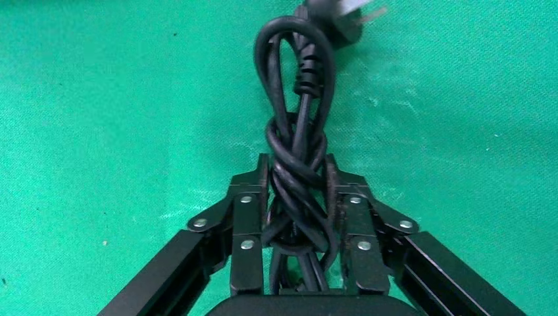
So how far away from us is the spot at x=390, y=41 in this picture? Roughly 15.3 cm from the viewpoint.
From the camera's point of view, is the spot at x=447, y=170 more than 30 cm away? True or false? False.
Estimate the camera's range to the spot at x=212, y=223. 10.8 cm, roughly.
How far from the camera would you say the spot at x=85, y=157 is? 19.7 cm, roughly.
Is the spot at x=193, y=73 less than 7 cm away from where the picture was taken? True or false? False.
